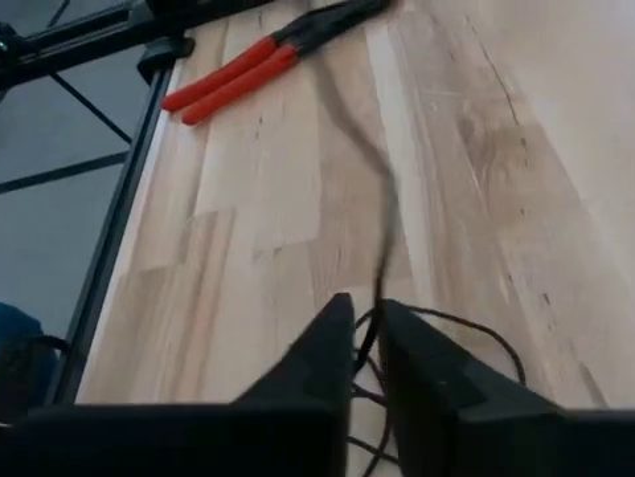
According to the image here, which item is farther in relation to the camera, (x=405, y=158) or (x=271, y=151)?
(x=271, y=151)

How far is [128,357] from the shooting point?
23.2 cm

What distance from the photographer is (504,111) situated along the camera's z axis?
0.26 metres

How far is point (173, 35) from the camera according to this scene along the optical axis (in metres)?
0.45

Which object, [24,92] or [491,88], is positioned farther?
[24,92]

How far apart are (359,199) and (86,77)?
96.40 inches

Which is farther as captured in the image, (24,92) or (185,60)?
(24,92)

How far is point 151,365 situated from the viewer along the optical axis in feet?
0.74

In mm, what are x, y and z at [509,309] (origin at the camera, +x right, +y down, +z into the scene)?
(85, 31, 187)

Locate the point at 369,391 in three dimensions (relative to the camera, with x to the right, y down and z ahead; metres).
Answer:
(0.023, 0.066, 0.185)

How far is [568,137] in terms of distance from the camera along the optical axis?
232 mm

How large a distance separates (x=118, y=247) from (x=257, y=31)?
245 mm

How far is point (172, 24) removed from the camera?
44.4 centimetres

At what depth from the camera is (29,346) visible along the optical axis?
224mm

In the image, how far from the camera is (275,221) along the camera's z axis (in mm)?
258

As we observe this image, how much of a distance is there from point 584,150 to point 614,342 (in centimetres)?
10.7

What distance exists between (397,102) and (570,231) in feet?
0.46
